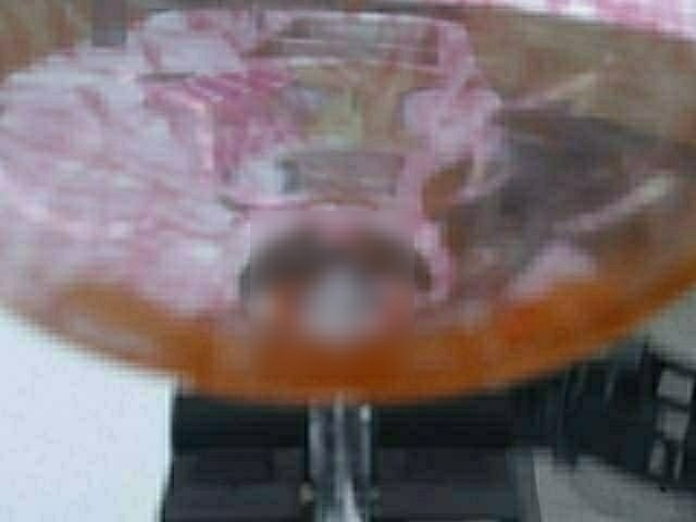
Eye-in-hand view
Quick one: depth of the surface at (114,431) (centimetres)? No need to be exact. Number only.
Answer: 55
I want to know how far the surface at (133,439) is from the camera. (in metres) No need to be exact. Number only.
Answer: 0.54
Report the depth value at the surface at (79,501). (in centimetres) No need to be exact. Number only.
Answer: 49
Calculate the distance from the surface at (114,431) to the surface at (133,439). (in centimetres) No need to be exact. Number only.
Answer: 2
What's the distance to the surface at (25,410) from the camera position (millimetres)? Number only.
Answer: 565
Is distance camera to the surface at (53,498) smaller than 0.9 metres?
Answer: Yes
